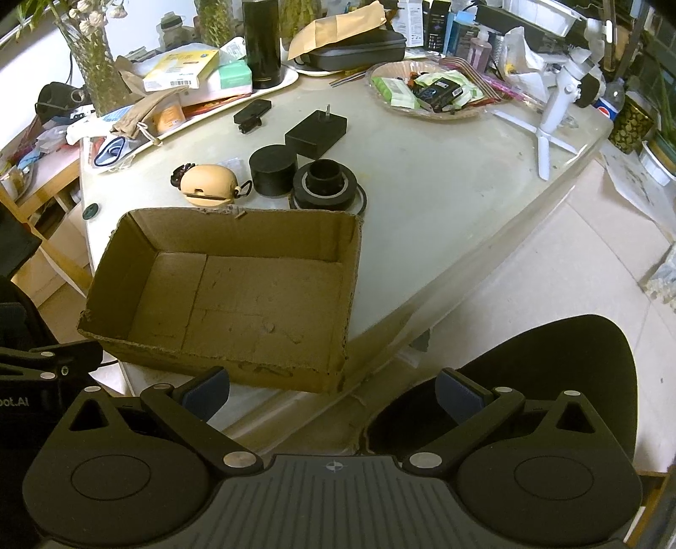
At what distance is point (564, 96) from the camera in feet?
1.135

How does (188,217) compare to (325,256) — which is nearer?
(188,217)

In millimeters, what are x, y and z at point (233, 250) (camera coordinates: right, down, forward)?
(-102, -44, 311)

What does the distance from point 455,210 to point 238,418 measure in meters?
0.343

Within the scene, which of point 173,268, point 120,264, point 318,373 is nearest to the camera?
point 318,373

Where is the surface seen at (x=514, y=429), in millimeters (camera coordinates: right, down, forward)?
(51, 38, 73)

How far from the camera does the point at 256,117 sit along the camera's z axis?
0.427m

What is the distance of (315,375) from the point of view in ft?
0.676

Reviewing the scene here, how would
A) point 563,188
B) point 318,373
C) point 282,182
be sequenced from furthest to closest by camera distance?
point 563,188
point 282,182
point 318,373

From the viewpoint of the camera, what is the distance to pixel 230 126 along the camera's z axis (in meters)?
0.447

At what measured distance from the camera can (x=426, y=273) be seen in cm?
32.7

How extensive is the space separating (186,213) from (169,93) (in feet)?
0.936

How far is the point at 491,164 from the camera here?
16.60 inches

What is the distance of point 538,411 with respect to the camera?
0.235ft

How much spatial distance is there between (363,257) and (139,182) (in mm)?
352

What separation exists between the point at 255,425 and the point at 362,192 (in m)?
0.278

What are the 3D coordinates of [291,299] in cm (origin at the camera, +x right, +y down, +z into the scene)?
(-4.0, 0.5, 29.9)

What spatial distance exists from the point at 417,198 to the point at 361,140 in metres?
0.134

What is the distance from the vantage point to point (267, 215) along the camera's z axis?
0.873 ft

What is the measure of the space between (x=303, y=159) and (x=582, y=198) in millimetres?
1279

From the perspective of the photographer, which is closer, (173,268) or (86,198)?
(173,268)

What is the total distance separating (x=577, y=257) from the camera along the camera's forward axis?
897mm

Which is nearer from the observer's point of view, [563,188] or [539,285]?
[563,188]
